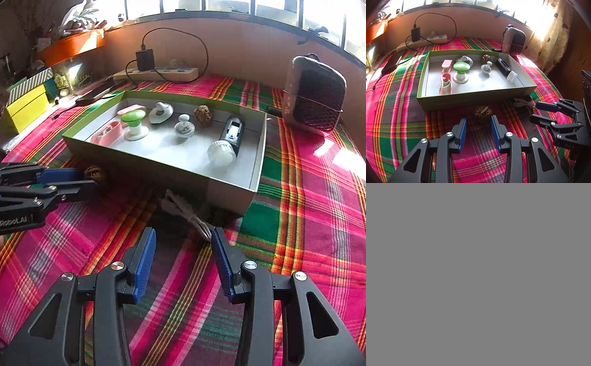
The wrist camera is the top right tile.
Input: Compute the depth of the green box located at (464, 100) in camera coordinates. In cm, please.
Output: about 12.6 centimeters
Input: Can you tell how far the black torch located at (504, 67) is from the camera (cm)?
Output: about 21.5 centimeters
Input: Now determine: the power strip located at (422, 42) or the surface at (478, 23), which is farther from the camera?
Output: the surface at (478, 23)
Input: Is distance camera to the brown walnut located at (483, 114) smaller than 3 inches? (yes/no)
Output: no
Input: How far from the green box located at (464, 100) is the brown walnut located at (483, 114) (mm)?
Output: about 34 millimeters
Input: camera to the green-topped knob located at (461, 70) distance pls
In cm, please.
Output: about 15.0 centimeters
